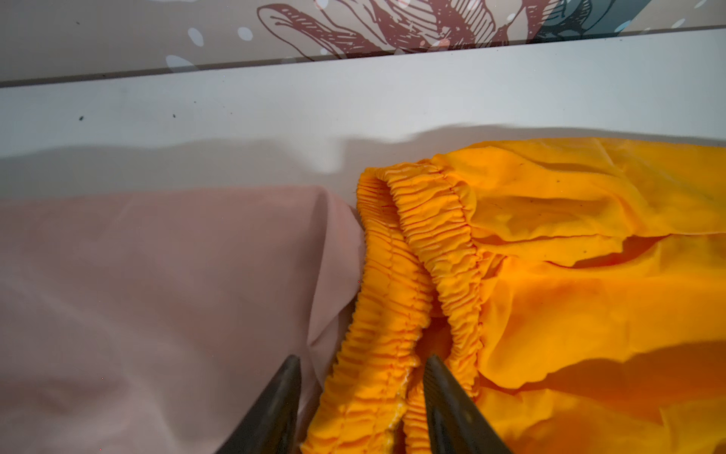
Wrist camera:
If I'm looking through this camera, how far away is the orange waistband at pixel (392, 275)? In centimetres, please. About 12.5 centimetres
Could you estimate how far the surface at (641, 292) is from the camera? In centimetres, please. About 15.2 centimetres
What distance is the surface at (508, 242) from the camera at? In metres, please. About 0.134 metres
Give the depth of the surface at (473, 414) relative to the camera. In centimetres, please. About 6.5 centimetres
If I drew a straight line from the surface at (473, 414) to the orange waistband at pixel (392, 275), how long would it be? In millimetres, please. About 65 millimetres
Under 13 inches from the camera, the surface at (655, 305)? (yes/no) Yes
